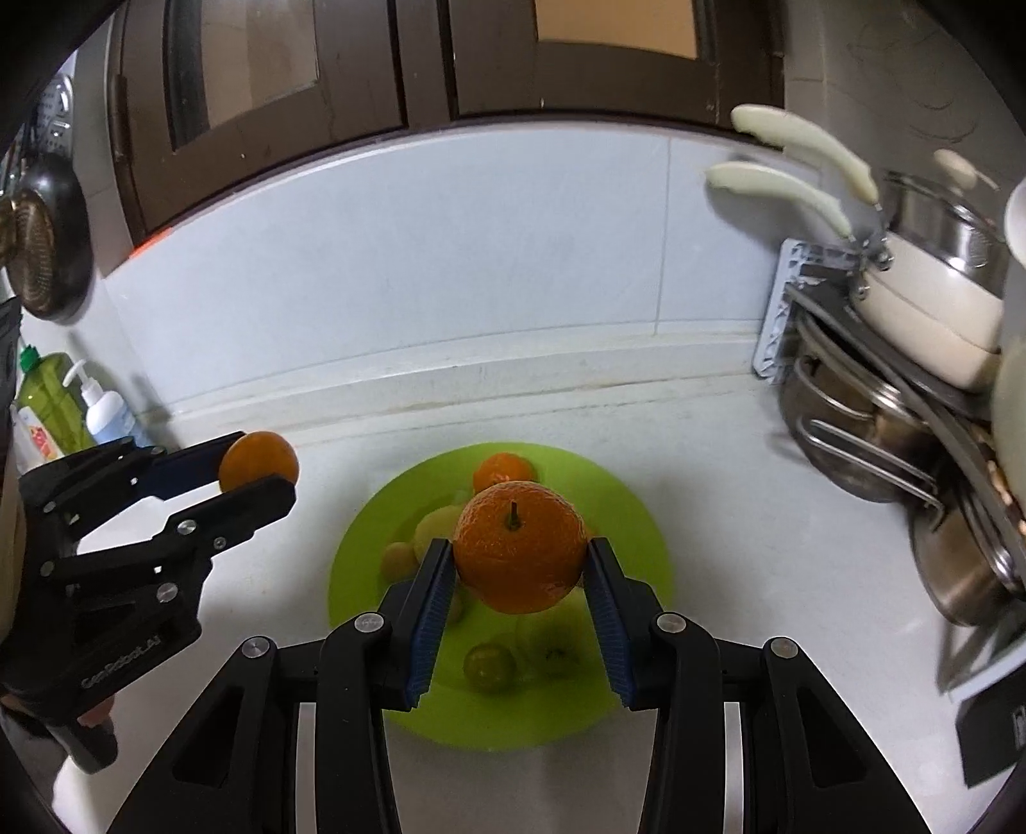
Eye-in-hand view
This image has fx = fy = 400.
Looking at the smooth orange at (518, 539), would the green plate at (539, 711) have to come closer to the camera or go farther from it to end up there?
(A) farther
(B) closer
(B)

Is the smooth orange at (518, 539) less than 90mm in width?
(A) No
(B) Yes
(B)

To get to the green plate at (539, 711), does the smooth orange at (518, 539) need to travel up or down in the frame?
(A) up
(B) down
(B)

